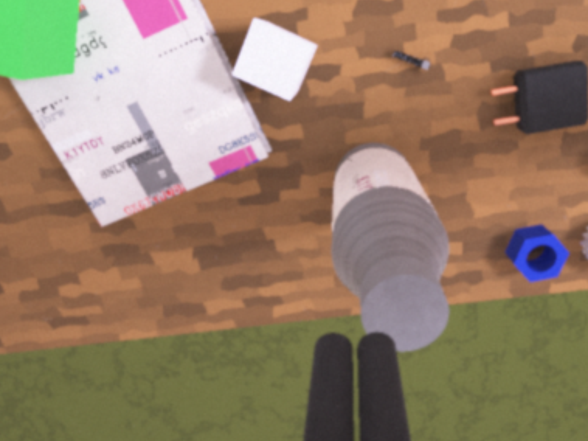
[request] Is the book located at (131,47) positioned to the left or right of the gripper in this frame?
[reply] left
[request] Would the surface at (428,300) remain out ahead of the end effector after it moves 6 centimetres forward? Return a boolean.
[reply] false
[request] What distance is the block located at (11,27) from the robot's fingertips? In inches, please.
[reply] 8.5 inches
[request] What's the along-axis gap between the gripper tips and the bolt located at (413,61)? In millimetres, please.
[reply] 167 millimetres
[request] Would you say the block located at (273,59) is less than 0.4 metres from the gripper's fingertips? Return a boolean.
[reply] true
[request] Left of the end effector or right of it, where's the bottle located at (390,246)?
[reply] right
